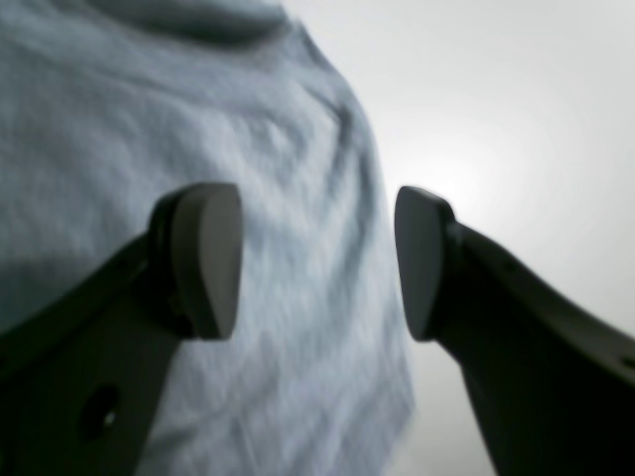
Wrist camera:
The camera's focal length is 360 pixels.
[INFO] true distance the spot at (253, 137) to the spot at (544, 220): 22.3 centimetres.
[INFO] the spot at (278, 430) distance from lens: 19.0 centimetres.
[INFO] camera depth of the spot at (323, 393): 20.0 centimetres.
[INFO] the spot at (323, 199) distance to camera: 21.0 centimetres.
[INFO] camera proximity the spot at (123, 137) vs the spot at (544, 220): The spot at (123, 137).
